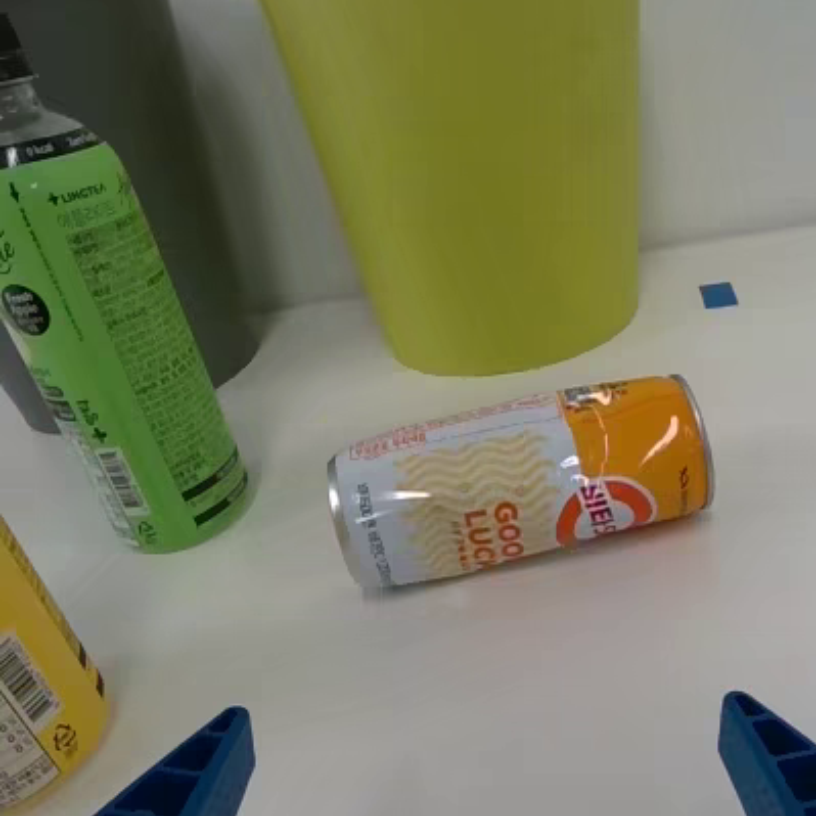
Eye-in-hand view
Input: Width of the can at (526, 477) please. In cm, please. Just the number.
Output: 5.6
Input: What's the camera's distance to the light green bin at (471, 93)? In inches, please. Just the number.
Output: 13.9
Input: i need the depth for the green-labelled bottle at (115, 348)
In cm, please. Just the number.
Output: 30.0
